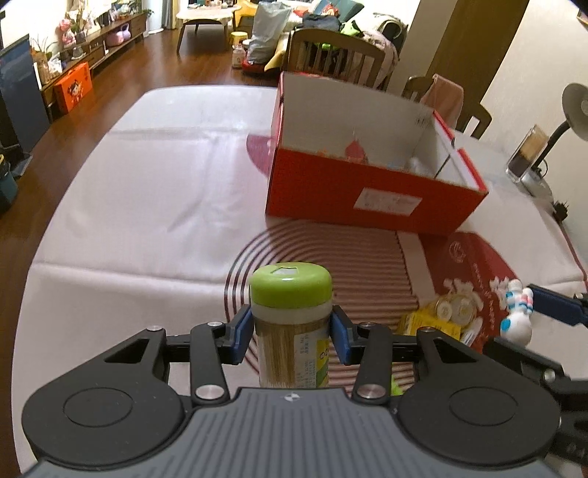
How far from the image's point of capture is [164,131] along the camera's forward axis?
1.334ft

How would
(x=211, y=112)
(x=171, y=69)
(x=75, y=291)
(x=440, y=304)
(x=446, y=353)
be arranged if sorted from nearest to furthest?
1. (x=446, y=353)
2. (x=75, y=291)
3. (x=440, y=304)
4. (x=211, y=112)
5. (x=171, y=69)

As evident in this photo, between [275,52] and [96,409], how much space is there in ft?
8.567

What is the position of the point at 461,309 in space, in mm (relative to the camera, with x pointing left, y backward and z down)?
(-208, -283, 79)

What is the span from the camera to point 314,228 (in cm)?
33.8

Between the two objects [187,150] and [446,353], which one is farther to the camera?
[187,150]

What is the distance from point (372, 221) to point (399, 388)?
206mm

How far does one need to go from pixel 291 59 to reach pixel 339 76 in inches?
25.52

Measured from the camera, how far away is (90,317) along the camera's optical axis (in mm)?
222

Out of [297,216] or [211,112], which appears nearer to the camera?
[297,216]

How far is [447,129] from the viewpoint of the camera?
0.367 m

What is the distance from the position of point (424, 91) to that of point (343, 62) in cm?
90.6

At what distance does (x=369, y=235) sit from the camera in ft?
1.140

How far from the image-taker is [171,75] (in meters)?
2.079

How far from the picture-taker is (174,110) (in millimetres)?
448

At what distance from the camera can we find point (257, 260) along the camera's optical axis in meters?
0.298

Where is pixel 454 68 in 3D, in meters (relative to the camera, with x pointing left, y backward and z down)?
(-1.374, -1.653, -1.477)

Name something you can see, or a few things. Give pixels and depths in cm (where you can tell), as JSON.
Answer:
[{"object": "patterned tablecloth", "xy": [147, 191], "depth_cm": 32.7}, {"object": "lamp", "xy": [573, 117]}, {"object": "tape roll", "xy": [455, 303], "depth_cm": 28.4}, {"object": "open red box", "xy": [371, 191], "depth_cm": 29.2}, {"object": "glass", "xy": [526, 154]}, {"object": "green lid", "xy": [291, 289], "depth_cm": 12.6}]
